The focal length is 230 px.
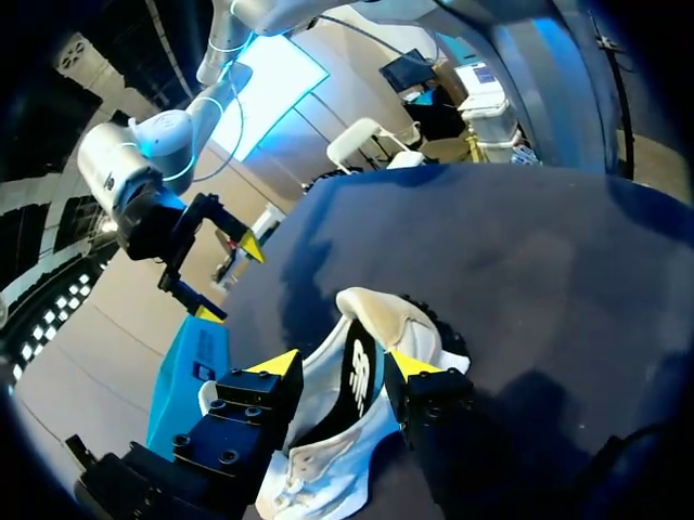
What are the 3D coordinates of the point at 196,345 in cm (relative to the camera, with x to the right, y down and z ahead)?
(-36.8, 19.8, 45.8)

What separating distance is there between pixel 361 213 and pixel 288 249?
278mm

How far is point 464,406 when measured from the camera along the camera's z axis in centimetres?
6.0

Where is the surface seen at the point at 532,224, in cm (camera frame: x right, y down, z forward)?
(21.0, -4.5, 19.0)

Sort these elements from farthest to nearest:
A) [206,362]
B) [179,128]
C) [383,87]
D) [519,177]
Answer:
1. [383,87]
2. [206,362]
3. [179,128]
4. [519,177]

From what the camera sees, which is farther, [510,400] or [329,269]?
[329,269]

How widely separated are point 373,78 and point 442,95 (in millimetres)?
755

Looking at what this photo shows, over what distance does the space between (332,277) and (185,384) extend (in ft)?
1.190

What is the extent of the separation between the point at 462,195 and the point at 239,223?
0.996 ft

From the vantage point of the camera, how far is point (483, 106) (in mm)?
976

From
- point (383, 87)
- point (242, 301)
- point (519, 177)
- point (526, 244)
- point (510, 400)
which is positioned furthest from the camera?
point (383, 87)

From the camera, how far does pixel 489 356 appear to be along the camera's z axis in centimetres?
15.9

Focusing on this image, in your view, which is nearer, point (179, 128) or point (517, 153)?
point (179, 128)

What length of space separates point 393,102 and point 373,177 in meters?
2.172

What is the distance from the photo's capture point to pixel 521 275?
0.579 ft

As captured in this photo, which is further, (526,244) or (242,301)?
(242,301)

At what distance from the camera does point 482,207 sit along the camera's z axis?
0.853 ft

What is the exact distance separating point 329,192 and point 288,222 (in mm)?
216

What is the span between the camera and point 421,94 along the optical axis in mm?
1744

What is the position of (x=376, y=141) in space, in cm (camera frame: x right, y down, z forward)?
(25.1, -98.7, 162.8)

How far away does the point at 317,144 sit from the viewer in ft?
6.350

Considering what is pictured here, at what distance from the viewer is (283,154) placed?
1.870 meters

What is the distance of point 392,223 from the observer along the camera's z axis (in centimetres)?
38.1
